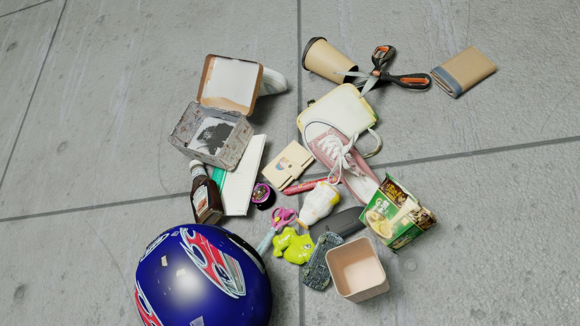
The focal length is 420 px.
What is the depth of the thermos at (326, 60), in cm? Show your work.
Edge pixels: (305, 46), (358, 70)
Real size across the line of sight ≈ 14.7 cm
Size in the image = √((358 − 305)² + (70 − 46)²) = 58 px
Distance = focal length × real size ÷ size in the image = 420 × 14.7 ÷ 58 = 106.4 cm
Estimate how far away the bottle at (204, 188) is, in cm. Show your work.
Edge pixels: (197, 160), (211, 224)
Real size across the line of sight ≈ 16.0 cm
Size in the image = √((211 − 197)² + (224 − 160)²) = 66 px
Distance = focal length × real size ÷ size in the image = 420 × 16.0 ÷ 66 = 101.8 cm
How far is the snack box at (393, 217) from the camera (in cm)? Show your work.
Edge pixels: (386, 174), (436, 221)
Real size across the line of sight ≈ 13.5 cm
Size in the image = √((436 − 386)² + (221 − 174)²) = 69 px
Distance = focal length × real size ÷ size in the image = 420 × 13.5 ÷ 69 = 82.2 cm
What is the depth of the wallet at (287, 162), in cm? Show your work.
Edge pixels: (270, 182), (305, 148)
Real size across the line of sight ≈ 11.6 cm
Size in the image = √((305 − 270)² + (182 − 148)²) = 49 px
Distance = focal length × real size ÷ size in the image = 420 × 11.6 ÷ 49 = 99.4 cm
